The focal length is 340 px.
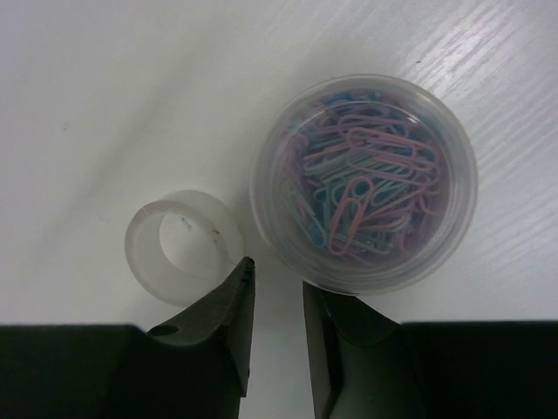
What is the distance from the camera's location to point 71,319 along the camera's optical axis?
200 millimetres

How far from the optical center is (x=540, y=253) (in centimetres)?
13.3

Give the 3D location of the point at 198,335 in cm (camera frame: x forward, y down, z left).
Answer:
(6.8, 2.5, 1.7)

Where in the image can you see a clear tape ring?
[178, 249]

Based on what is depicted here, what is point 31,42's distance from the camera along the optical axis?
158 millimetres

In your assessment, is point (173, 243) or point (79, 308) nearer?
point (173, 243)

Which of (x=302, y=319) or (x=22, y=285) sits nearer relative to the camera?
(x=302, y=319)

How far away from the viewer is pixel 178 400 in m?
0.050

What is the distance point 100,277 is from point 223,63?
0.131 metres

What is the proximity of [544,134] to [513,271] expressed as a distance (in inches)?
2.12

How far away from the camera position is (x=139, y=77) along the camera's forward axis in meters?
0.151

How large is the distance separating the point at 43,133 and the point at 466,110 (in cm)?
19.3

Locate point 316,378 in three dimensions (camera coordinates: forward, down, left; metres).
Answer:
(0.096, 0.047, -0.009)

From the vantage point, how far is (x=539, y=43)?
0.115 m

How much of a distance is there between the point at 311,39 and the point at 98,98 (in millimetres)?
101

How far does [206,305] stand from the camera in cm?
9.1

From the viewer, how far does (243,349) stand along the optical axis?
0.101 metres

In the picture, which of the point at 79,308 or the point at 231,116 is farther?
the point at 79,308
